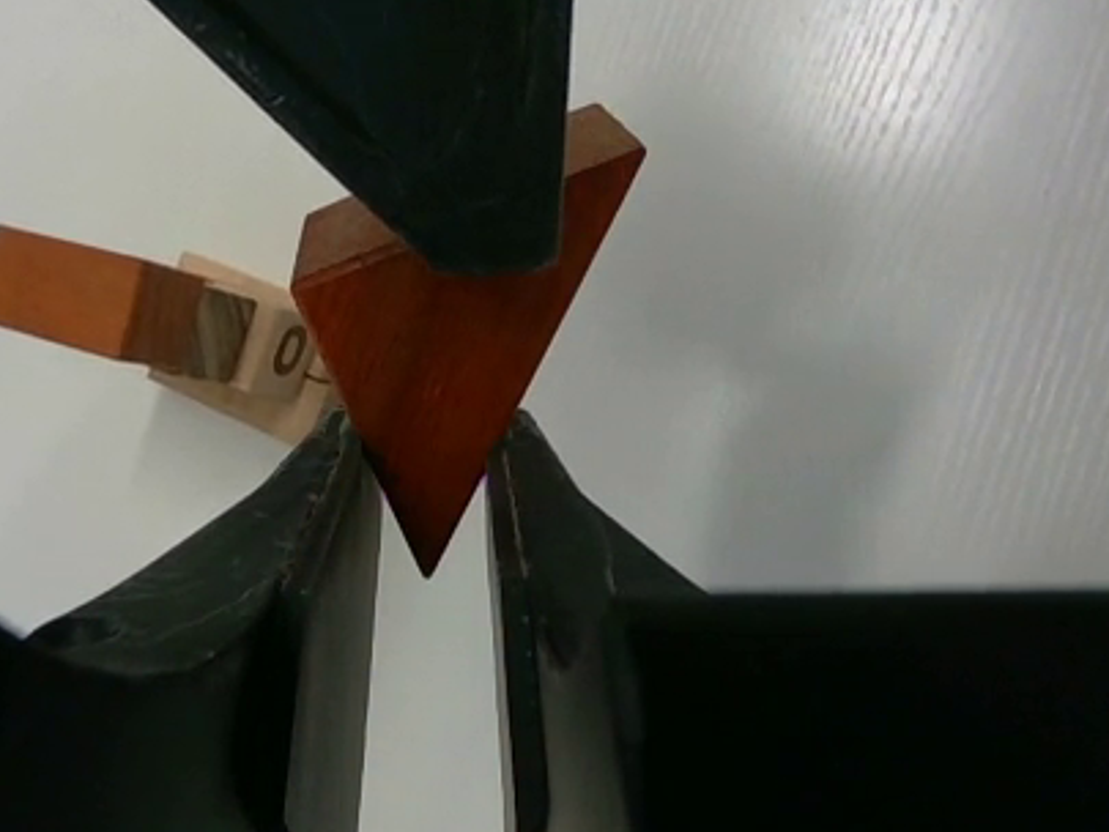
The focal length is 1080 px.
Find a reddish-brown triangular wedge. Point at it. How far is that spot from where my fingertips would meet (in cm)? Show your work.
Where the fingertips would meet: pixel (432, 433), depth ≈ 14.9 cm
Reddish-brown triangular wedge: pixel (431, 354), depth ≈ 12.3 cm
Ahead = object depth - fingertip depth = 12.3 - 14.9 = -2.6 cm
Right of the fingertips ≈ 0.1 cm
Down from the fingertips ≈ -1.2 cm
Straight-line distance = √(ahead² + right² + down²) = √((-2.6)² + 0.1² + (-1.2)²) = 2.9 cm
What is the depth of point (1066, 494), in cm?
30.0
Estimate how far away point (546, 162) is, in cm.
9.8
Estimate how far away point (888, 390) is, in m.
0.32
